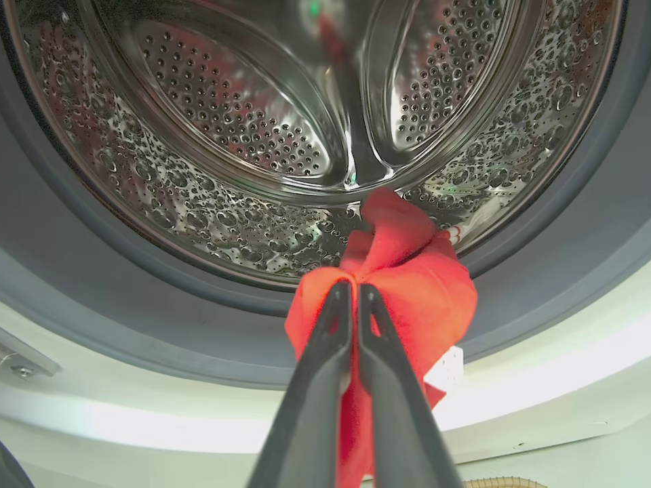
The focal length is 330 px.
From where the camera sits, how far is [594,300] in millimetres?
174

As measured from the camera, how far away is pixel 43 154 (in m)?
0.17

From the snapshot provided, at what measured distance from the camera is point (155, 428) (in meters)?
0.26

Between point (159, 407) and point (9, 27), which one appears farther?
point (159, 407)

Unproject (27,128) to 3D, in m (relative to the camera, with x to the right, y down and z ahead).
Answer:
(-0.143, -0.056, 0.171)

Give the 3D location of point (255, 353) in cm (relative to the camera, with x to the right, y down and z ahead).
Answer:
(-4.6, 7.3, 22.1)

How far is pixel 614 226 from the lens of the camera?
145mm

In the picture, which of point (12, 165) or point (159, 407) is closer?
point (12, 165)

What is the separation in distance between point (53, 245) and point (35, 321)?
0.05 metres

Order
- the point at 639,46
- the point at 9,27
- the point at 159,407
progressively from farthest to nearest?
1. the point at 159,407
2. the point at 9,27
3. the point at 639,46

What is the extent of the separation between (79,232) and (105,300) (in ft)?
0.12

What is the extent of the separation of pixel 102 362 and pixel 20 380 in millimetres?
49

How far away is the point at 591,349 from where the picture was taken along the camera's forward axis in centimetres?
19.5

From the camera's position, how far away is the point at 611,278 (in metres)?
0.16

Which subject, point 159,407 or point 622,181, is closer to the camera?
point 622,181

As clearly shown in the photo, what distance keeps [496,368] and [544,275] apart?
83mm

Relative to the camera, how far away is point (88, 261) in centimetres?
17.8

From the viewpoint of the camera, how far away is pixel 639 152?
5.11 inches

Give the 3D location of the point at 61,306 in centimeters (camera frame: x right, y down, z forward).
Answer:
(-13.0, 3.1, 17.3)

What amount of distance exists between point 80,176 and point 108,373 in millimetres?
118

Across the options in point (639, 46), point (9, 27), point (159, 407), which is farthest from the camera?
point (159, 407)

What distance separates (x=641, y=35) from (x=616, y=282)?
0.12m

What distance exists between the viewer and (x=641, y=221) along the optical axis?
0.13 metres
